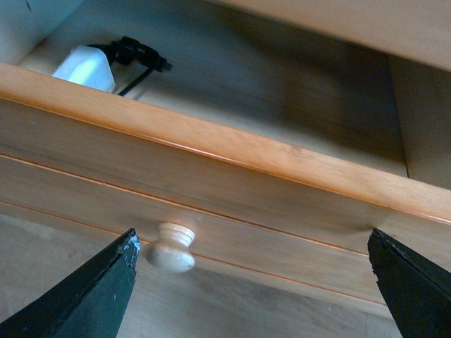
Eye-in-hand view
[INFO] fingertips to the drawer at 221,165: 32 mm
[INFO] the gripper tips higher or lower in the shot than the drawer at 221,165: lower
